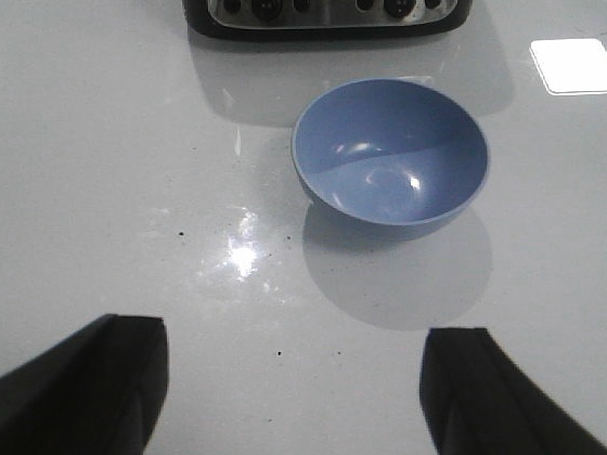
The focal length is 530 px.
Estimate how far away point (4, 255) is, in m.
0.38
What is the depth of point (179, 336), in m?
0.35
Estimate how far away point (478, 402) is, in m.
0.09
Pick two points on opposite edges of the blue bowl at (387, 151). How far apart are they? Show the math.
Physical size ~ 13.5 cm
Edges: (291, 144), (487, 160)
Size in the image = sqrt((487 - 291)**2 + (160 - 144)**2) = 197 px
